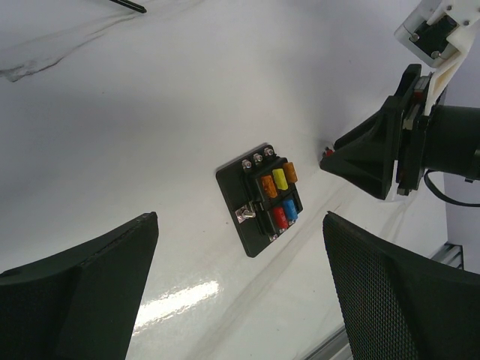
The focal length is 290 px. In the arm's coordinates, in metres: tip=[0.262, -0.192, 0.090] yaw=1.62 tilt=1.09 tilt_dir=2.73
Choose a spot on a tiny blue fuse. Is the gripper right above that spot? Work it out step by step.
Tiny blue fuse: pixel (289, 205)
Spot straight below the gripper: (158, 209)
Offset right in the image ≈ 0.106 m
Offset up in the image ≈ 0.000 m
Image right, in the arm's axes = (cos(yaw), sin(yaw)) = (cos(1.62), sin(1.62)) = (-0.049, 0.999)
Image up, in the arm's axes = (-sin(yaw), cos(yaw)) = (-0.999, -0.049)
Move = offset right · image right + offset up · image up = 0.106 · (-0.049, 0.999) + 0.000 · (-0.999, -0.049) = (-0.005, 0.106) m
Target = tip + move = (0.262, -0.192) + (-0.005, 0.106) = (0.257, -0.086) m
Length of the move = √((-0.005)² + 0.106²) = 0.106 m
Lined up (within 0.02 m)? 0.106 ≥ 0.02, so no
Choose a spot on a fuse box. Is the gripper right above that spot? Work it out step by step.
Fuse box: pixel (257, 183)
Spot straight below the gripper: (158, 209)
Offset right in the image ≈ 0.077 m
Offset up in the image ≈ 0.019 m
Image right, in the arm's axes = (cos(yaw), sin(yaw)) = (cos(1.62), sin(1.62)) = (-0.049, 0.999)
Image up, in the arm's axes = (-sin(yaw), cos(yaw)) = (-0.999, -0.049)
Move = offset right · image right + offset up · image up = 0.077 · (-0.049, 0.999) + 0.019 · (-0.999, -0.049) = (-0.023, 0.076) m
Target = tip + move = (0.262, -0.192) + (-0.023, 0.076) = (0.239, -0.116) m
Length of the move = √((-0.023)² + 0.076²) = 0.079 m
Lined up (within 0.02 m)? 0.079 ≥ 0.02, so no
